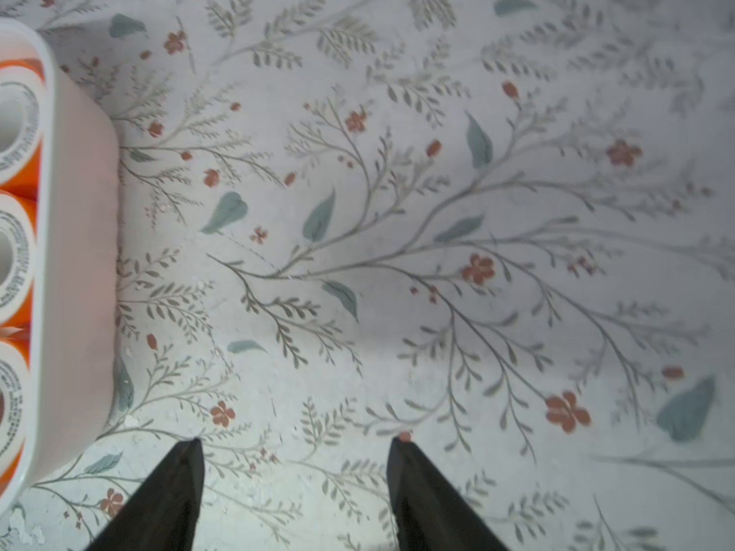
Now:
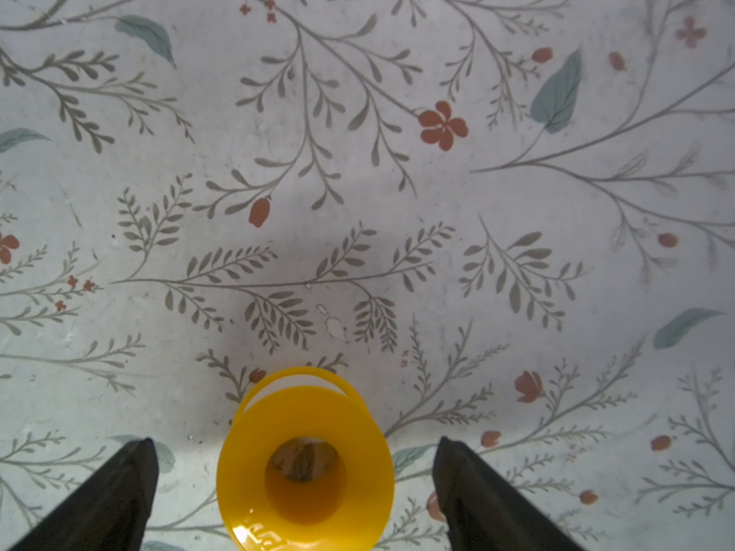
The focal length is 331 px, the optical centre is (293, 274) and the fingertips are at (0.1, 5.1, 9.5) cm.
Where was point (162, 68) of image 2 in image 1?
[348, 320]
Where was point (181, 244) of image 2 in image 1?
[341, 447]
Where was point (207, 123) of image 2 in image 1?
[373, 365]
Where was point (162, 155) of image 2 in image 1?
[338, 380]
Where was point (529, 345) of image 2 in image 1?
out of view
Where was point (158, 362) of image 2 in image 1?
[308, 531]
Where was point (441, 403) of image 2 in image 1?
out of view
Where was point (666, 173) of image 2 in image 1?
out of view
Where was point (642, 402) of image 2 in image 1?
out of view
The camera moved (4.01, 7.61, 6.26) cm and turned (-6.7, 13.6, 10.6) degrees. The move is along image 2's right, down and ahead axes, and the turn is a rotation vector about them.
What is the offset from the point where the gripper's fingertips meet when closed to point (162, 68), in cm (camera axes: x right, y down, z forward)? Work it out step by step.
Match in image 1: (348, 320)
Lens distortion: small, but non-square pixels can throw off triangulation
Estimated depth ≈ 13.1 cm
Right of the camera ≈ -5.2 cm
Down from the camera ≈ -7.6 cm
Offset = (right, down, depth) − fingertips = (-5.2, -7.6, 13.1) − (0.1, 5.1, 9.5) = (-5.3, -12.7, 3.6) cm
Would the fingertips close on that exact spot? no
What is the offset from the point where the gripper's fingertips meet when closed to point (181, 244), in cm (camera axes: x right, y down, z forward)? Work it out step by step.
Match in image 1: (341, 447)
Lens distortion: small, but non-square pixels can throw off triangulation
Estimated depth ≈ 13.1 cm
Right of the camera = (x − centre x) × depth / focal length = (181 − 293) × 13.1 / 331 = -4.4 cm
Down from the camera = (y − centre y) × depth / focal length = (244 − 274) × 13.1 / 331 = -1.2 cm
Offset = (right, down, depth) − fingertips = (-4.4, -1.2, 13.1) − (0.1, 5.1, 9.5) = (-4.5, -6.3, 3.6) cm
Would the fingertips close on that exact spot? no
